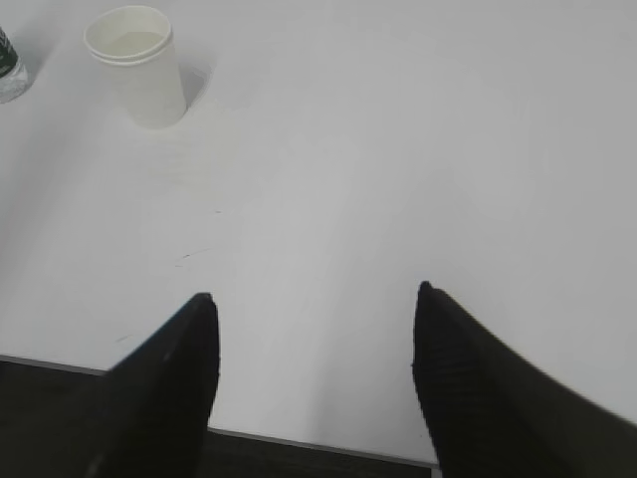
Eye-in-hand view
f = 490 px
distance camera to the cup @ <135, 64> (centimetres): 40.1
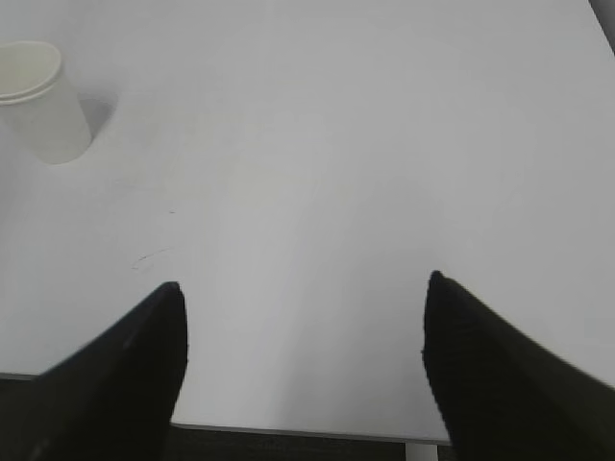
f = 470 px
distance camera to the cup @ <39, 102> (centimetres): 38.7
